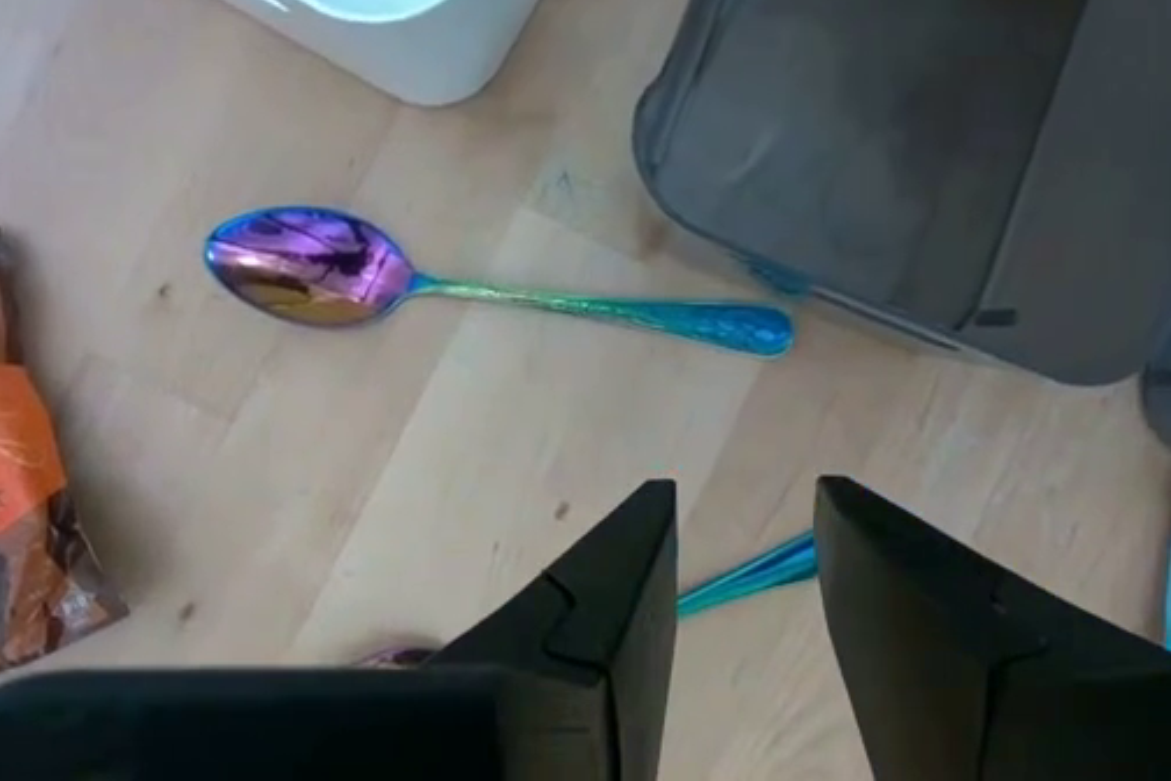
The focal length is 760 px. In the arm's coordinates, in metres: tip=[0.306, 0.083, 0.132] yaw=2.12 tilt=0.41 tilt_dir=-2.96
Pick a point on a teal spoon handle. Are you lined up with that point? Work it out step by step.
Teal spoon handle: pixel (740, 577)
Spot straight below the gripper: (638, 445)
Gap right in the image ≈ 0.034 m
Gap up in the image ≈ -0.044 m
Image right, in the arm's axes = (cos(yaw), sin(yaw)) = (cos(2.12), sin(2.12)) = (-0.522, 0.853)
Image up, in the arm's axes = (-sin(yaw), cos(yaw)) = (-0.853, -0.522)
Move = gap right × image right + gap up × image up = 0.034 × (-0.522, 0.853) + (-0.044) × (-0.853, -0.522) = (0.020, 0.052) m
New position = tip + move = (0.306, 0.083) + (0.020, 0.052) = (0.326, 0.135) m
Distance to move = √(0.020² + 0.052²) = 0.056 m
Lined up (within 0.02 m)? 0.056 ≥ 0.02, so no
